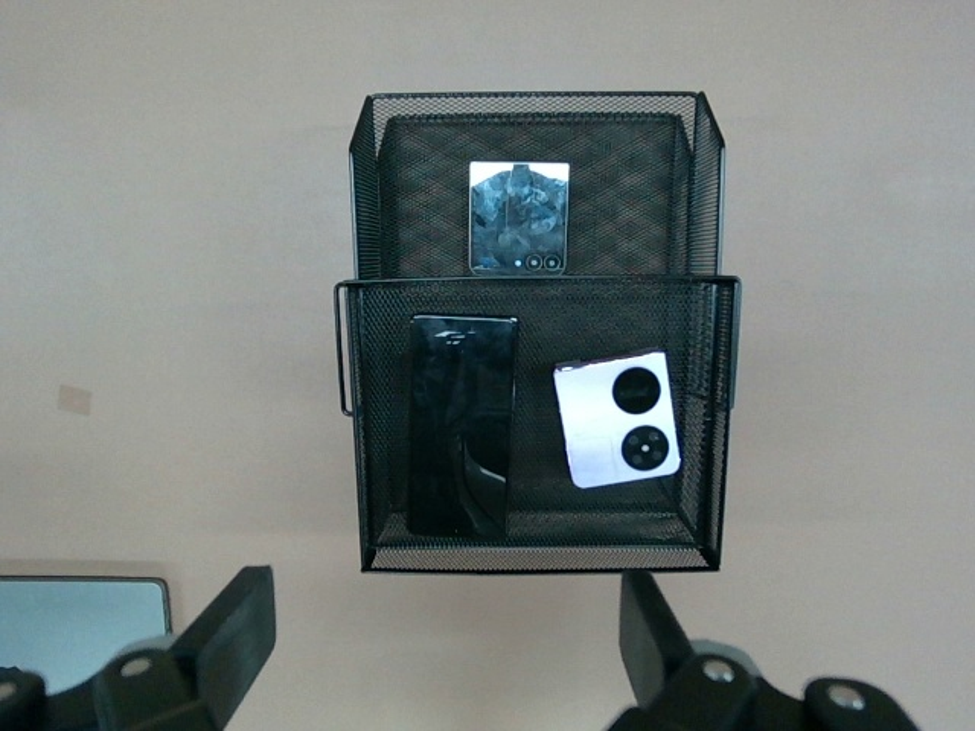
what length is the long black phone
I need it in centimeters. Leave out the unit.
15.4
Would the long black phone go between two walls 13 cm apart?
yes
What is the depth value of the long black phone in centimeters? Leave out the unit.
39.3
